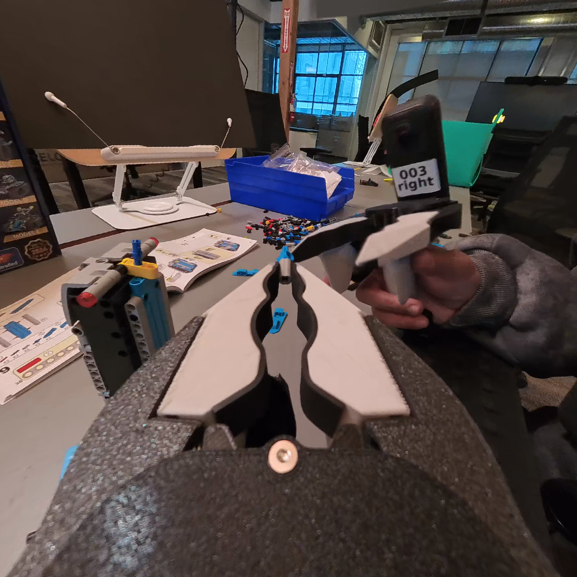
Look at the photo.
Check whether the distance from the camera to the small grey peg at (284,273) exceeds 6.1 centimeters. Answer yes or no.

Yes.

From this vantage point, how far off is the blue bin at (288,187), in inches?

23.6

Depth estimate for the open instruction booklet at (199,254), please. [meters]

0.406

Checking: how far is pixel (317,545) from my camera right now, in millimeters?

41

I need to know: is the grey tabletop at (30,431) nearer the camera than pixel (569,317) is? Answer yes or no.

Yes.

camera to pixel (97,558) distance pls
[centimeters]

3.9

